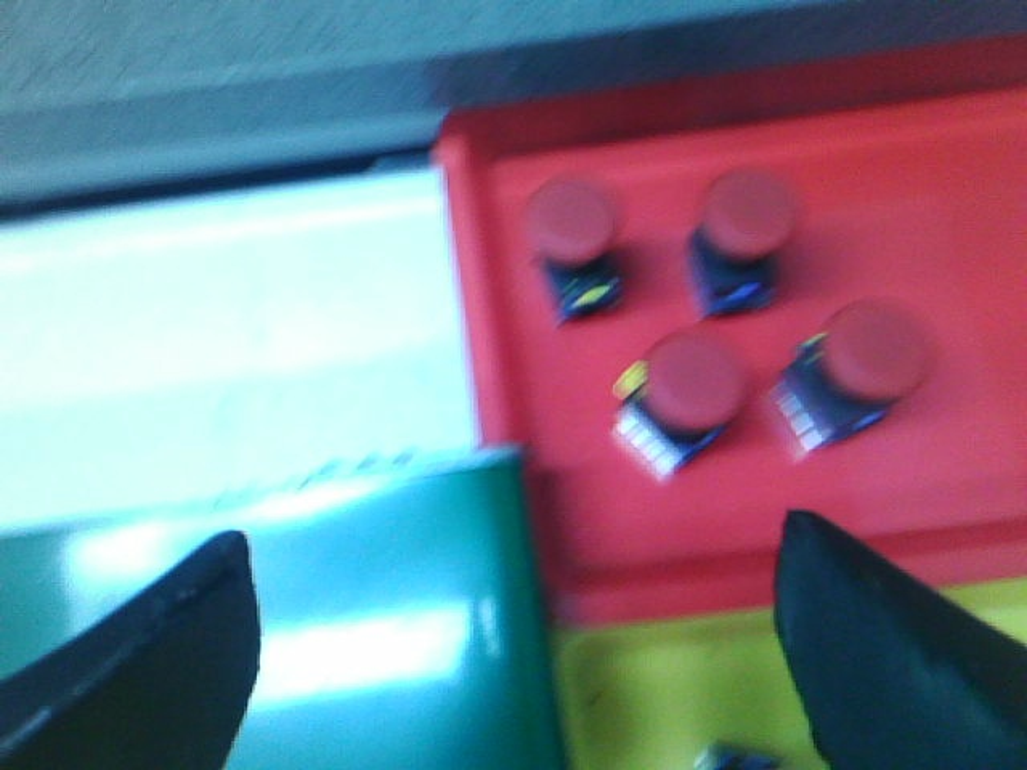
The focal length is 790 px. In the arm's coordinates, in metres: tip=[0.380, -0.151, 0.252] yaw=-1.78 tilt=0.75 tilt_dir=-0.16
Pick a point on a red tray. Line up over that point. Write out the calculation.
Red tray: at (915, 188)
Going straight down, the gripper lands at: (553, 643)
Offset right in the image ≈ 0.181 m
Offset up in the image ≈ 0.207 m
Image right, in the arm's axes = (cos(yaw), sin(yaw)) = (cos(-1.78), sin(-1.78)) = (-0.208, -0.978)
Image up, in the arm's axes = (-sin(yaw), cos(yaw)) = (0.978, -0.208)
Move = offset right * image right + offset up * image up = 0.181 * (-0.208, -0.978) + 0.207 * (0.978, -0.208) = (0.165, -0.220) m
New position = tip + move = (0.380, -0.151) + (0.165, -0.220) = (0.545, -0.371) m
Length of the move = sqrt(0.165^2 + (-0.220)^2) = 0.275 m
Already lined up (within 0.02 m)? 0.275 >= 0.02, so no
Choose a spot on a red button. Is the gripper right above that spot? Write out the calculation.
Red button: at (697, 376)
Going straight down, the gripper lands at: (553, 643)
Offset right in the image ≈ 0.055 m
Offset up in the image ≈ 0.088 m
Image right, in the arm's axes = (cos(yaw), sin(yaw)) = (cos(-1.78), sin(-1.78)) = (-0.208, -0.978)
Image up, in the arm's axes = (-sin(yaw), cos(yaw)) = (0.978, -0.208)
Move = offset right * image right + offset up * image up = 0.055 * (-0.208, -0.978) + 0.088 * (0.978, -0.208) = (0.075, -0.072) m
New position = tip + move = (0.380, -0.151) + (0.075, -0.072) = (0.455, -0.223) m
Length of the move = sqrt(0.075^2 + (-0.072)^2) = 0.104 m
Lined up (within 0.02 m)? 0.104 >= 0.02, so no
